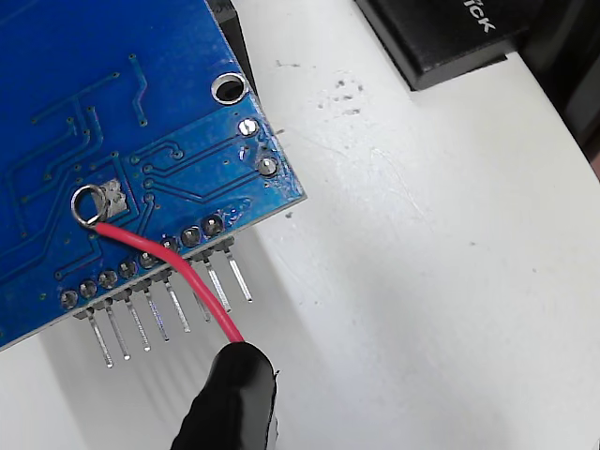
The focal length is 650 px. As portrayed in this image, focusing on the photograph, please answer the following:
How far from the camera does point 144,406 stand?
0.653ft

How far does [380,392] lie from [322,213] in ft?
0.20

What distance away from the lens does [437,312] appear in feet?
0.66

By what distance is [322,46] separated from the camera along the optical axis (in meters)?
0.23

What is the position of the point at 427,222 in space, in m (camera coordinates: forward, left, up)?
(0.209, -0.036, 0.002)

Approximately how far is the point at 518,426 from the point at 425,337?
0.04 m

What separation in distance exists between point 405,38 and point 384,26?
0.01 meters

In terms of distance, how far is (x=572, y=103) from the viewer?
21.2 centimetres

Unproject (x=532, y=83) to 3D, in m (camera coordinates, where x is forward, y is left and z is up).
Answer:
(0.222, -0.079, 0.053)

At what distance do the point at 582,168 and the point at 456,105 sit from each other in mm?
52

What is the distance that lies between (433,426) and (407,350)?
0.03m

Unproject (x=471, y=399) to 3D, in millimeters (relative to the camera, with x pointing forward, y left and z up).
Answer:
(193, -48, -55)

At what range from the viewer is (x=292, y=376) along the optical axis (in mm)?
198

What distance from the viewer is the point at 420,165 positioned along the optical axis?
214 mm

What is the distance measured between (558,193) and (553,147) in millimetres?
17

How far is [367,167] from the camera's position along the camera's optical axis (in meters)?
0.21

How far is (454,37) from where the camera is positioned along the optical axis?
211 millimetres

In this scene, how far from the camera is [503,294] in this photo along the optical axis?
0.20 metres
